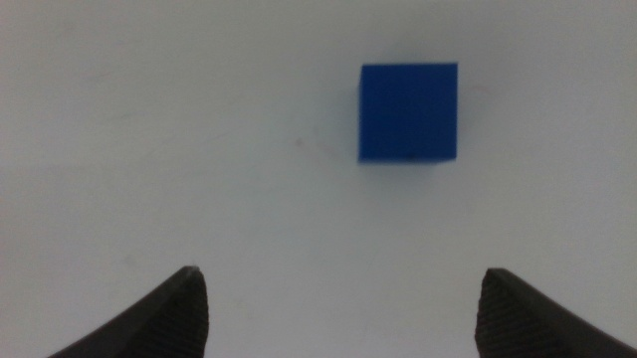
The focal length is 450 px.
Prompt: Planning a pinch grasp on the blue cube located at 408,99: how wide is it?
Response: For the blue cube located at 408,99, the width is 5.1 centimeters.

